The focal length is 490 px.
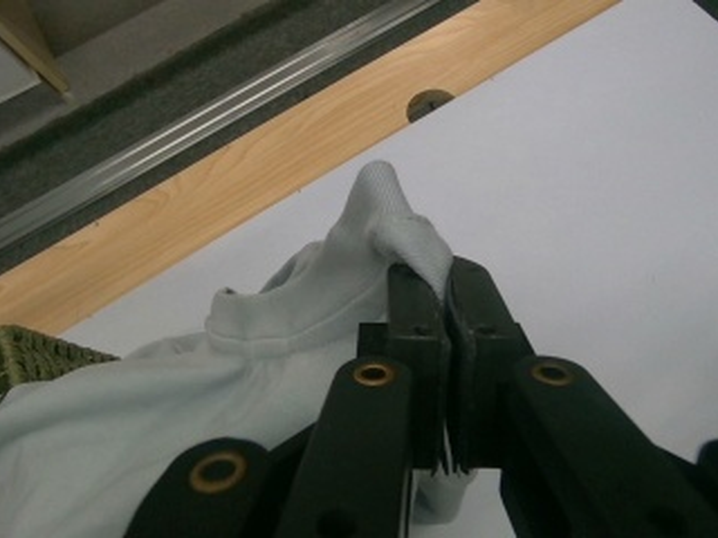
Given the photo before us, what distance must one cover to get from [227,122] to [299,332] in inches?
47.33

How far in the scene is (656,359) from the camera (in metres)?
0.333

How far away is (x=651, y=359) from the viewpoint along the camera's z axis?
33.3cm

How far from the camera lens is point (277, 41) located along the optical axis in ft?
4.312

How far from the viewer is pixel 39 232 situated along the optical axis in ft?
3.950

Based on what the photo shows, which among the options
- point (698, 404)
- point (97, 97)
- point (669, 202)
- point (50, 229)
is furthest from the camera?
point (97, 97)

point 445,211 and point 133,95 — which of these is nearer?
point 445,211

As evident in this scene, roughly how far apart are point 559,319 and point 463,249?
89mm

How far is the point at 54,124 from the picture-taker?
4.202ft

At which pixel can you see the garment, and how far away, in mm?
[277,370], 152 mm

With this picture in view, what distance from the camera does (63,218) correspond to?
1.209 meters

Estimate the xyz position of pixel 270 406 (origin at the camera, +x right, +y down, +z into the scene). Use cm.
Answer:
(-2.6, 4.1, 14.5)

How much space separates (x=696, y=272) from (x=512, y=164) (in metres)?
0.161

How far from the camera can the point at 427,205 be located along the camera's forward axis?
0.401 metres

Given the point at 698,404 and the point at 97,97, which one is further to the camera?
the point at 97,97

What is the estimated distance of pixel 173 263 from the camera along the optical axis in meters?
0.438

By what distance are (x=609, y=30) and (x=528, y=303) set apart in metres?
0.276

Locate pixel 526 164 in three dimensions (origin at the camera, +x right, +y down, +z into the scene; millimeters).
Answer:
(140, -87, 400)
